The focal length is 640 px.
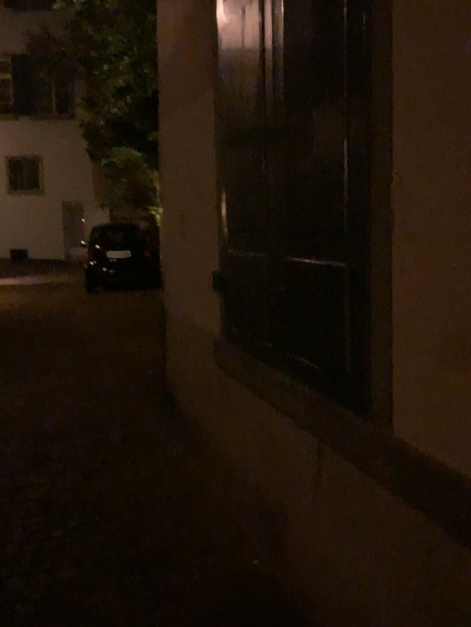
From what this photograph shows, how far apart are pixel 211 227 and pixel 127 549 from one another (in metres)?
1.73

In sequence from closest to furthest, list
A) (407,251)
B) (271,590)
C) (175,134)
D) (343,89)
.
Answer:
(407,251) → (343,89) → (271,590) → (175,134)

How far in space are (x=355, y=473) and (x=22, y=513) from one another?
6.72ft

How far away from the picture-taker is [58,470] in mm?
3884

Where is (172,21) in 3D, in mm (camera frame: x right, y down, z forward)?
(-349, -1625, 3499)

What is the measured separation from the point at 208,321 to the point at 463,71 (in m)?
2.37

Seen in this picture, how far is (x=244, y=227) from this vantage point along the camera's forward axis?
2.87 metres

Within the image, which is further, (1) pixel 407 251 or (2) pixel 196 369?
(2) pixel 196 369

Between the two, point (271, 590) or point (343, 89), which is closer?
point (343, 89)

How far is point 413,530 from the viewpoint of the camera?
5.78ft

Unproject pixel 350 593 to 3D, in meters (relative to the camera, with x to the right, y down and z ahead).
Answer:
(0.37, 0.91, 2.13)

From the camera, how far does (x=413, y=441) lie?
5.75 ft

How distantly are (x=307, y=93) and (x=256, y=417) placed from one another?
1.42 m

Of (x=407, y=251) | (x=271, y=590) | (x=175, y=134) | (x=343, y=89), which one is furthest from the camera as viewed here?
(x=175, y=134)

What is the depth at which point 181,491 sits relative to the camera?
3.54 meters

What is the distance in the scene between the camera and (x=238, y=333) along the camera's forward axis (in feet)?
10.0

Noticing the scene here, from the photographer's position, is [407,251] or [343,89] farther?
[343,89]

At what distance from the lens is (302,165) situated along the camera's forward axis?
2.26 meters

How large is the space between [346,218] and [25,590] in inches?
78.6

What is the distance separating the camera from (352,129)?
1.92 metres

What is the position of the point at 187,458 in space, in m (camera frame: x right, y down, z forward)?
(-0.29, 0.89, 3.97)

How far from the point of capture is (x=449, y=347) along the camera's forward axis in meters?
1.58

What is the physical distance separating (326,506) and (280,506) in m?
0.45
